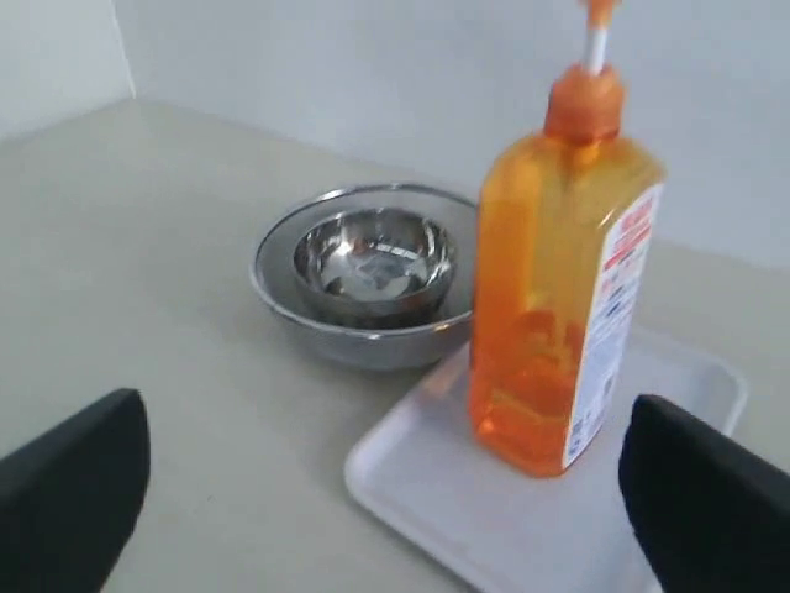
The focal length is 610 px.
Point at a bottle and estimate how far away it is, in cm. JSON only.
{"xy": [569, 198], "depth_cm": 29.0}
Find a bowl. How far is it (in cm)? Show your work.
Pixel: (374, 268)
Edges: (294, 268), (454, 268)
Apparent size = 454 − 294 = 160 px
Real size ≈ 13.2 cm
Distance = focal length × real size ÷ apparent size = 610 × 13.2 ÷ 160 = 50.3 cm
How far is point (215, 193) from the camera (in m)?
0.764
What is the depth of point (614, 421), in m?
0.105
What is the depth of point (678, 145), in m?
0.588
